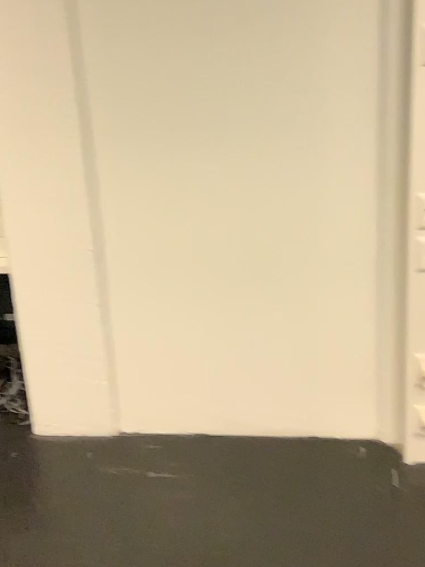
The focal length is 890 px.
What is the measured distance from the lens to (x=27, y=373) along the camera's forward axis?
8.18ft

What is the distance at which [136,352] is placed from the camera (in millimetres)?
2442

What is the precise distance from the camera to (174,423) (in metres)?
2.53

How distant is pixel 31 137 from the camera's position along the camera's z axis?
2177mm

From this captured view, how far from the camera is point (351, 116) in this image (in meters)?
2.06

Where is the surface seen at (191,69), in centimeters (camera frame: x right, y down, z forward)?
(-5, -50, 207)

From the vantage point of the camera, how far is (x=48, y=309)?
2394 millimetres

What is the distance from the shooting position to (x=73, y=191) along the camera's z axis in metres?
2.23

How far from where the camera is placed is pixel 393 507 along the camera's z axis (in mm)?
2221

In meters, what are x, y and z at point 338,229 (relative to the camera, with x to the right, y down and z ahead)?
(0.31, -0.13, 2.20)

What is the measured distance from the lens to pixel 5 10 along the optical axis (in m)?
2.04

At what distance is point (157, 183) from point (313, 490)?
860 millimetres

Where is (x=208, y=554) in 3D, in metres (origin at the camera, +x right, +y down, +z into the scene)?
(-0.01, 0.61, 2.12)
